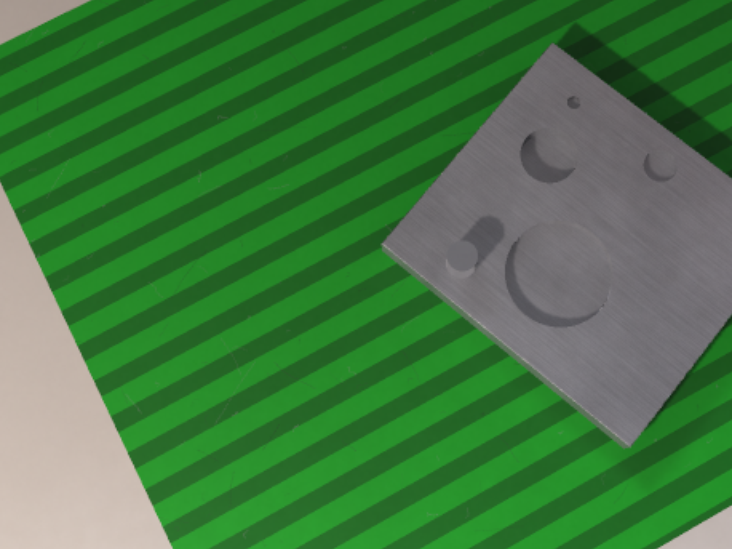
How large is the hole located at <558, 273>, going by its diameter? 50 millimeters.
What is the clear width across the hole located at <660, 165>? 16 millimeters.
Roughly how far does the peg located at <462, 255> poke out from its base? 18 millimeters.
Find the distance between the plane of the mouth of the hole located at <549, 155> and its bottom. 11 millimeters.
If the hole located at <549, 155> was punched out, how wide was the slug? 27 millimeters.
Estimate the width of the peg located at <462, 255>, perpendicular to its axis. 14 millimeters.
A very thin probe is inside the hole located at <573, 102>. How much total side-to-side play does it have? 6 millimeters.
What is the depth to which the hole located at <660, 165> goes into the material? 4 millimeters.
